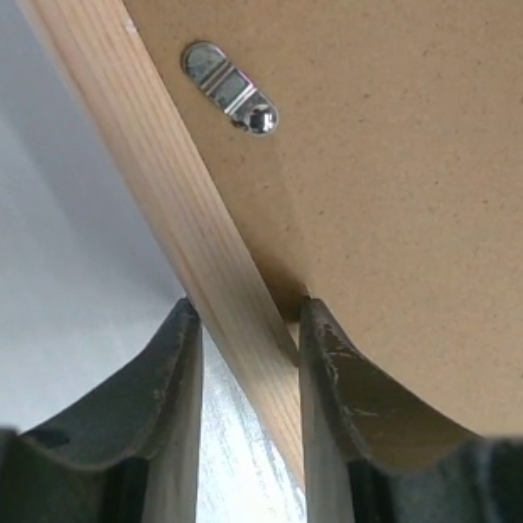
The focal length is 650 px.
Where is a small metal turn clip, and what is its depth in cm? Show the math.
Pixel: (230, 90)
Edges: (187, 47), (273, 133)
Span in the image = √((273 − 187)² + (133 − 47)²) = 122 px
Physical span ≈ 2.5 cm
Distance = focal length × physical span ÷ span in the image = 650 × 2.5 ÷ 122 = 13.3 cm
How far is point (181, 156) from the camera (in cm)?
13.4
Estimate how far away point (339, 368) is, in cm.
9.9
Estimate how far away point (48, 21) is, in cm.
11.7
